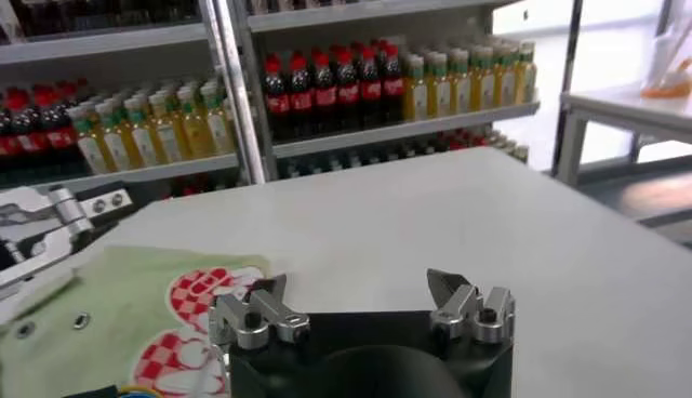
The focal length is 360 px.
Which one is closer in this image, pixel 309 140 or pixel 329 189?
pixel 329 189

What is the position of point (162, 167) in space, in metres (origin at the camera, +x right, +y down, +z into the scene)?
(-0.550, -0.107, 1.047)

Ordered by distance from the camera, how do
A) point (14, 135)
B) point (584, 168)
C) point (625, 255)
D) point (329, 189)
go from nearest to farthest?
point (625, 255) < point (329, 189) < point (14, 135) < point (584, 168)

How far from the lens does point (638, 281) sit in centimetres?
32.5

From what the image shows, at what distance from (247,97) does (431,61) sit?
1.850ft

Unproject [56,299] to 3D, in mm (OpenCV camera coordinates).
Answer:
(-279, 91, 338)

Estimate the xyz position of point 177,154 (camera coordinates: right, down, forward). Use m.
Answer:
(-0.511, -0.146, 1.059)

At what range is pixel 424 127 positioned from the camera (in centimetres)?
112.8

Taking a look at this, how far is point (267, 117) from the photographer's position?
1.078m

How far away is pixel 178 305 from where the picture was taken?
13.31 inches

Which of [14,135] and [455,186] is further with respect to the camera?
[14,135]

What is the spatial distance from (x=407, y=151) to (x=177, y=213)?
915mm

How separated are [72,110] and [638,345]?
1270mm

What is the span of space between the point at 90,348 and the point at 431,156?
0.565 m

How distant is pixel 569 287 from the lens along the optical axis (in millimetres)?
328

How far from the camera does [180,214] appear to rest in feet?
1.832

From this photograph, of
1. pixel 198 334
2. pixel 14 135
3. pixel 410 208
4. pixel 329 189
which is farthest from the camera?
pixel 14 135

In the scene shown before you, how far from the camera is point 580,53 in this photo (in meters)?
1.771

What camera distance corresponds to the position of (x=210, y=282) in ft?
1.223

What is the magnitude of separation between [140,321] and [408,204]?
345 millimetres

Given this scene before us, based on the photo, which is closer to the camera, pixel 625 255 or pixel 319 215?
pixel 625 255

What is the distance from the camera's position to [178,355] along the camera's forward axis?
287mm

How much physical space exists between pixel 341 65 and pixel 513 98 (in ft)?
1.875
